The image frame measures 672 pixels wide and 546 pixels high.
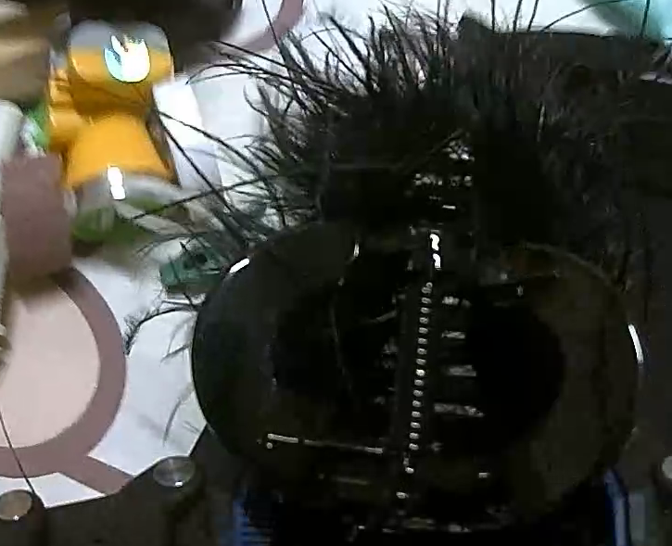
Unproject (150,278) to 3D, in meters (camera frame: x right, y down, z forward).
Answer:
(-0.074, 0.003, 0.220)

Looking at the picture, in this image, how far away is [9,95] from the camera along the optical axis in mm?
231

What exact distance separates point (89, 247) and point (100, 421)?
73mm

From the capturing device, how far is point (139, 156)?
0.20m

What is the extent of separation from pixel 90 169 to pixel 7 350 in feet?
0.26

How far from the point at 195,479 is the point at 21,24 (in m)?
0.22

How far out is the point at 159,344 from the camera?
0.684 feet

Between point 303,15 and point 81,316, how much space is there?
0.598ft

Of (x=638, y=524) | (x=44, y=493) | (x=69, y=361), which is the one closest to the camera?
(x=638, y=524)

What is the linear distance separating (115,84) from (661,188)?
207 mm

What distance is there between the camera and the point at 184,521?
7.7 cm

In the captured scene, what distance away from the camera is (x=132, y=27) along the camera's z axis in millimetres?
199

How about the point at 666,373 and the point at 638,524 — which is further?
the point at 666,373

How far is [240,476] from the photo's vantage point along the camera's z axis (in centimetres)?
8.5

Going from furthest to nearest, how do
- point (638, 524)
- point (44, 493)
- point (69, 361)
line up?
point (69, 361) > point (44, 493) > point (638, 524)

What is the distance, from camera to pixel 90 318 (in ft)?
0.69

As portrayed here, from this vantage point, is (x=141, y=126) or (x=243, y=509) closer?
(x=243, y=509)

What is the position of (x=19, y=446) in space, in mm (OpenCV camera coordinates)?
(-120, 66, 183)

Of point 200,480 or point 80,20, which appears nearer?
point 200,480

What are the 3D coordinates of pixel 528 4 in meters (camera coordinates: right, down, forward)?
(0.103, -0.148, 0.274)

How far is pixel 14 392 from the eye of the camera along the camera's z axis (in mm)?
191

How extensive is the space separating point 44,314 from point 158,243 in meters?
0.06

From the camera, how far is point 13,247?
183 millimetres
